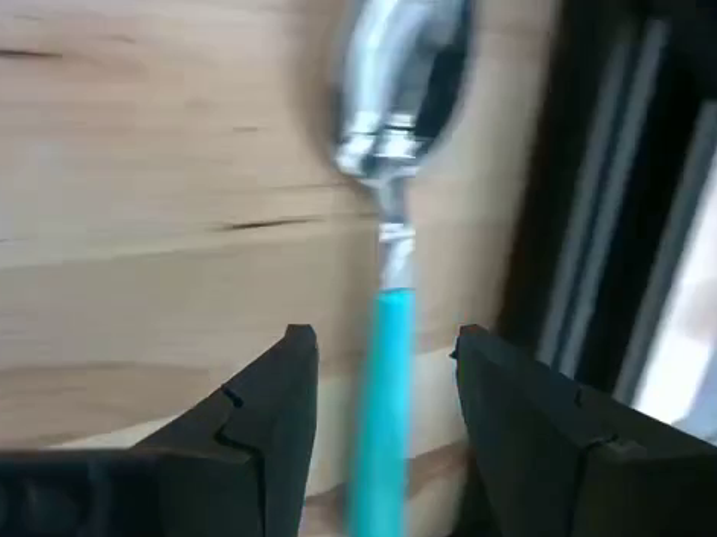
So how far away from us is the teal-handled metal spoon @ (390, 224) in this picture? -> approximately 130 mm
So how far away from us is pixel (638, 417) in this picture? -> approximately 68 mm
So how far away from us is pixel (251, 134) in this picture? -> approximately 108 mm
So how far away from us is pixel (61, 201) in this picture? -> approximately 94 mm
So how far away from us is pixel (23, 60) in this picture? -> approximately 83 mm
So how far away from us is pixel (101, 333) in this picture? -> approximately 107 mm
